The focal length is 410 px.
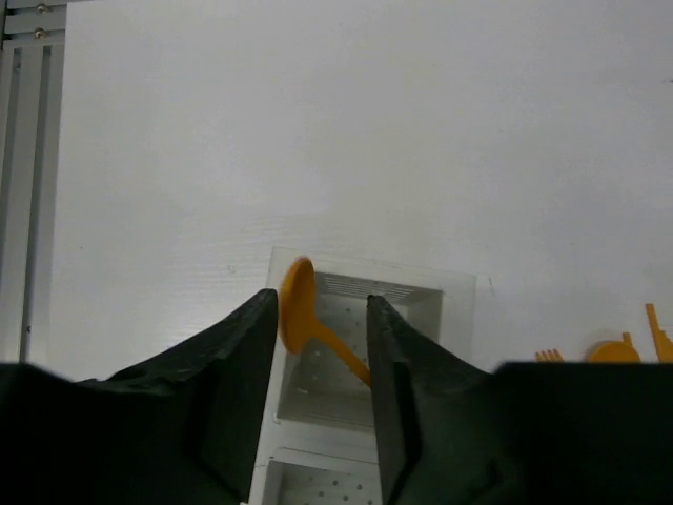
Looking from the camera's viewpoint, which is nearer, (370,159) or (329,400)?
(329,400)

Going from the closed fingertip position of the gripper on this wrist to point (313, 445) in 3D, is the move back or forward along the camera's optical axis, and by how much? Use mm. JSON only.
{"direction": "forward", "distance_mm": 46}

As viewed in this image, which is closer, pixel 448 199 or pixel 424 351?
pixel 424 351

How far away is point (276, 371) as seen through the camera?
201 mm

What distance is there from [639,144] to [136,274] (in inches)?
17.89

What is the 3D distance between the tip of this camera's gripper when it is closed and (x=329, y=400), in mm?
152

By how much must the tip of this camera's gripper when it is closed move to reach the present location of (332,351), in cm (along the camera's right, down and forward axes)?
(0.3, 5.6, 16.4)

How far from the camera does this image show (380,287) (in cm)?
23.4

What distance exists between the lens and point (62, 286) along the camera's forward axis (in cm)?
34.5

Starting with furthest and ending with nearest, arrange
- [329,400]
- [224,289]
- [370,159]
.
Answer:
[370,159] → [224,289] → [329,400]

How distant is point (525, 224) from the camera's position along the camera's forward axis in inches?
13.80

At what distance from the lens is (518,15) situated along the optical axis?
0.394m

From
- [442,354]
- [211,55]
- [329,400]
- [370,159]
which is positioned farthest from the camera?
[211,55]

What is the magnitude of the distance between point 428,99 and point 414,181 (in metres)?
0.082

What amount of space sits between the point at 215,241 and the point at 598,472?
34.6 cm

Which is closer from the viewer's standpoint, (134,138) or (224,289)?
(224,289)

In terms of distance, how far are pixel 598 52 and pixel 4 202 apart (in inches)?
22.58

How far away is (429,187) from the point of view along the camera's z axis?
0.359m

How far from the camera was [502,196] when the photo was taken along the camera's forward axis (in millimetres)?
356

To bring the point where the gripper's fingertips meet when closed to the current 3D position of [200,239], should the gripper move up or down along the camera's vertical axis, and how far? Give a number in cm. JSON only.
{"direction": "up", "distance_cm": 3.1}

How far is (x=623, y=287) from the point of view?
0.338m

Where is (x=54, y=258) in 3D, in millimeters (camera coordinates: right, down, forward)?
(-242, 2, 350)

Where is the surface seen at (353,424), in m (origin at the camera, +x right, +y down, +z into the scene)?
(0.009, 0.083, 0.204)

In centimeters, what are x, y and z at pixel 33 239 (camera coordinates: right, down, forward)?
(-27.7, -1.5, 37.2)

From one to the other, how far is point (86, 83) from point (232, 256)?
223mm

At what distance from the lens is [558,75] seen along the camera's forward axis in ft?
1.246

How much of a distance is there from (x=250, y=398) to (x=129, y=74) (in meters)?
0.391
